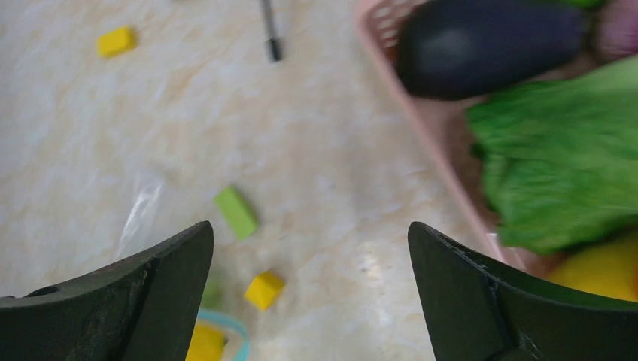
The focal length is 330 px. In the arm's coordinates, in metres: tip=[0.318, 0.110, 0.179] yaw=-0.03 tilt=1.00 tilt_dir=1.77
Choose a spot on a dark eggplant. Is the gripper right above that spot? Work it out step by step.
Dark eggplant: pixel (490, 45)
Spot straight below the gripper: (371, 219)
Offset right in the picture ≈ 0.093 m
Offset up in the picture ≈ 0.117 m
Picture right, in the arm's axes = (cos(yaw), sin(yaw)) = (cos(-0.03), sin(-0.03)) = (1.000, -0.030)
Picture up, in the arm's axes = (-sin(yaw), cos(yaw)) = (0.030, 1.000)
Move = offset right × picture right + offset up × picture up = 0.093 × (1.000, -0.030) + 0.117 × (0.030, 1.000) = (0.097, 0.114) m
Target = tip + move = (0.318, 0.110) + (0.097, 0.114) = (0.415, 0.224) m
Distance to move = √(0.097² + 0.114²) = 0.150 m
Lined up (within 0.02 m)? 0.150 ≥ 0.02, so no
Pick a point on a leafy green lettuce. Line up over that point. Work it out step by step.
Leafy green lettuce: pixel (564, 158)
Spot straight below the gripper: (371, 219)
Offset right in the picture ≈ 0.122 m
Offset up in the picture ≈ 0.037 m
Picture right, in the arm's axes = (cos(yaw), sin(yaw)) = (cos(-0.03), sin(-0.03)) = (1.000, -0.030)
Picture up, in the arm's axes = (-sin(yaw), cos(yaw)) = (0.030, 1.000)
Move = offset right × picture right + offset up × picture up = 0.122 × (1.000, -0.030) + 0.037 × (0.030, 1.000) = (0.123, 0.033) m
Target = tip + move = (0.318, 0.110) + (0.123, 0.033) = (0.441, 0.143) m
Distance to move = √(0.123² + 0.033²) = 0.127 m
Lined up to begin with (within 0.02 m)? 0.127 ≥ 0.02, so no
